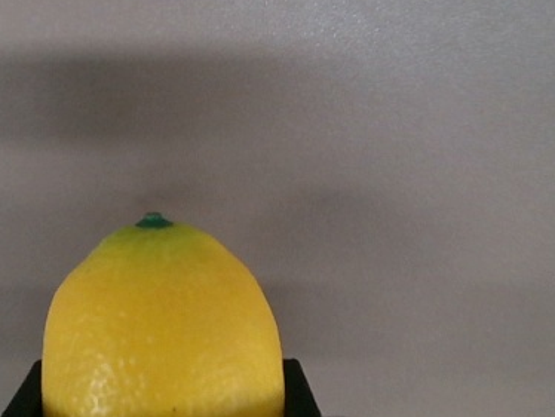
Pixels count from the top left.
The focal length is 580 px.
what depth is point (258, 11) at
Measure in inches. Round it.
around 7 inches

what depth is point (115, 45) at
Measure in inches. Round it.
around 7 inches

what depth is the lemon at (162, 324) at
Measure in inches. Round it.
around 5 inches

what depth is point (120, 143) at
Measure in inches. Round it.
around 8 inches

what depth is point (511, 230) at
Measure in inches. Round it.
around 8 inches

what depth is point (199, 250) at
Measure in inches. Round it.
around 5 inches

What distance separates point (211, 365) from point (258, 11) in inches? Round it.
around 5 inches

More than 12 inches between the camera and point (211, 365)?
nope

